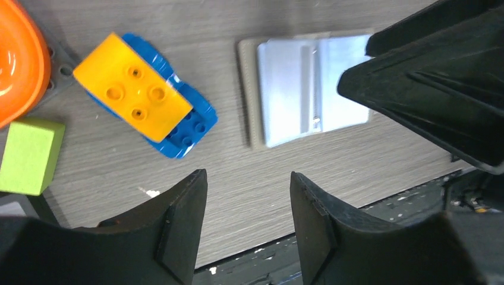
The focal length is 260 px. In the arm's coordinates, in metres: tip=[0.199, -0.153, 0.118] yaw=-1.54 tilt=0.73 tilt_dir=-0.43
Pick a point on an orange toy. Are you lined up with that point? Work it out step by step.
Orange toy: at (25, 59)
Going straight down, the gripper lands at: (206, 138)
Gap right in the picture: about -0.120 m
Gap up in the picture: about 0.066 m
Picture right, in the arm's axes = (cos(yaw), sin(yaw)) = (cos(-1.54), sin(-1.54)) = (0.031, -1.000)
Picture up, in the arm's axes = (-sin(yaw), cos(yaw)) = (1.000, 0.031)
Move = gap right * picture right + gap up * picture up = -0.120 * (0.031, -1.000) + 0.066 * (1.000, 0.031) = (0.062, 0.122) m
New position = tip + move = (0.199, -0.153) + (0.062, 0.122) = (0.261, -0.031) m
Distance to move = sqrt(0.062^2 + 0.122^2) = 0.137 m
Lined up (within 0.02 m)? 0.137 >= 0.02, so no
